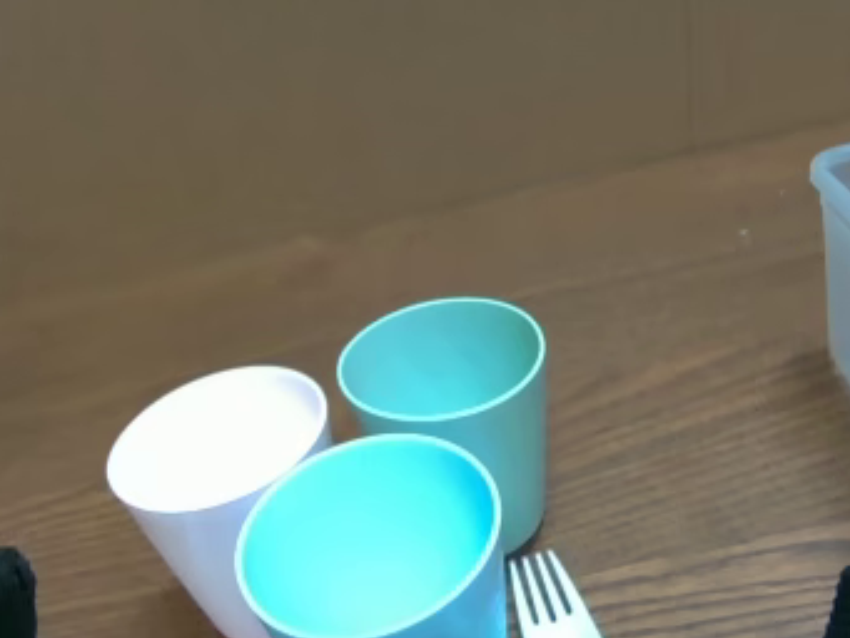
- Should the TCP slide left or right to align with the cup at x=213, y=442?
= left
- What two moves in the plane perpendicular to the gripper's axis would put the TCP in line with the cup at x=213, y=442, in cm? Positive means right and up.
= [-8.4, -10.7]
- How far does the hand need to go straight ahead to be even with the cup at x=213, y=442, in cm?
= 17.7
